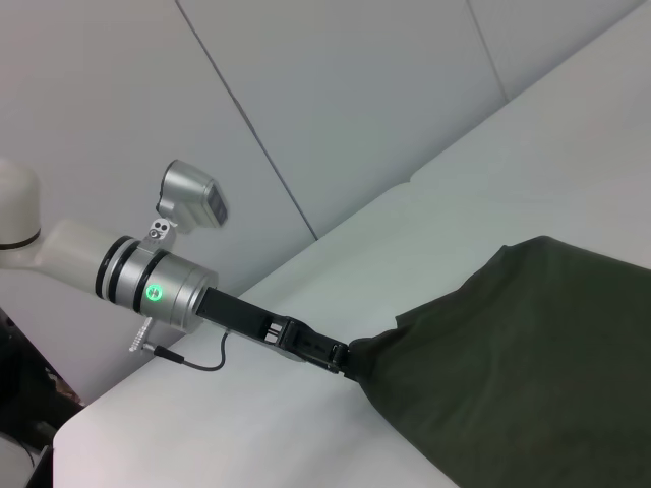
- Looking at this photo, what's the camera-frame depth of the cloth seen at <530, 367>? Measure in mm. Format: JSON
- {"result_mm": 454}
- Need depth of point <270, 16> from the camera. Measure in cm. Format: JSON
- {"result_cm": 80}
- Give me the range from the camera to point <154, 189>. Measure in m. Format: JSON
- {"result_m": 0.80}
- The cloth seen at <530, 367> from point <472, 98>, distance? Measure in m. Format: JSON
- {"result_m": 0.60}
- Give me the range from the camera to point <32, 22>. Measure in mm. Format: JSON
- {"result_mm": 701}
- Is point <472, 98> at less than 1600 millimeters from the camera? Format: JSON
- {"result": true}
